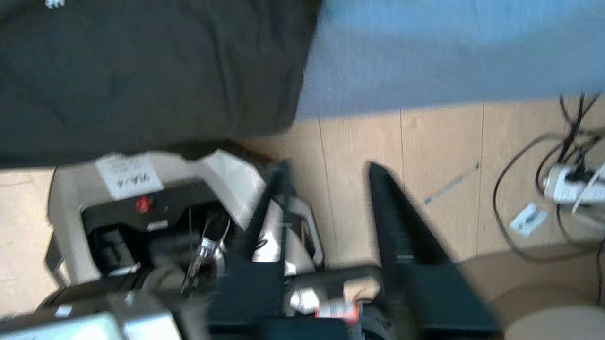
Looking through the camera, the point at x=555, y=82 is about 215 millimeters away.
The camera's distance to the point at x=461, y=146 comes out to 758 millimeters.
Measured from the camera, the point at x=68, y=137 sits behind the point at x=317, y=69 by 38 millimeters.
